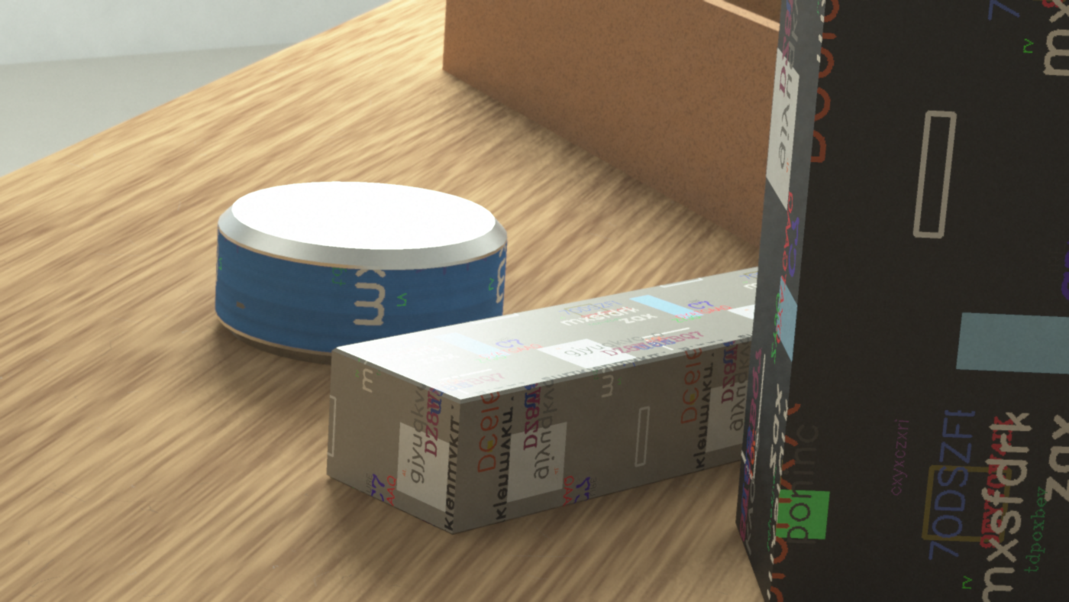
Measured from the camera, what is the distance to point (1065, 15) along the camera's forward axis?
595mm

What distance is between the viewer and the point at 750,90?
3.101 feet

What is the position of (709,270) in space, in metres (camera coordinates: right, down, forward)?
(0.058, -0.010, 0.914)

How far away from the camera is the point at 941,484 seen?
62.3cm

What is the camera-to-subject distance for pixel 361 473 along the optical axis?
68.8cm

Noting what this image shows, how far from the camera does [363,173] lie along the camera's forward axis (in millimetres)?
1014

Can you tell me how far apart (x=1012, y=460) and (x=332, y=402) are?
0.566 ft

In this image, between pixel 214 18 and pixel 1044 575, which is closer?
pixel 1044 575

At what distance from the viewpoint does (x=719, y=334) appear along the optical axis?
2.369 ft

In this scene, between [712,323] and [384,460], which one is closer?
[384,460]

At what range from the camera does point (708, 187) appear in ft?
3.210

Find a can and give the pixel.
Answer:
(353, 266)

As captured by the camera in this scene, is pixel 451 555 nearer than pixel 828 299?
No

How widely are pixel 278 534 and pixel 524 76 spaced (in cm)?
49.1

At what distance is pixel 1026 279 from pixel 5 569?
23.7cm

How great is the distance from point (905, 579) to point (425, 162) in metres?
0.442

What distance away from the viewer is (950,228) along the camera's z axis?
60.6 centimetres

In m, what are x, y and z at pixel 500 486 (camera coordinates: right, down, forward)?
(-0.008, 0.045, 0.671)
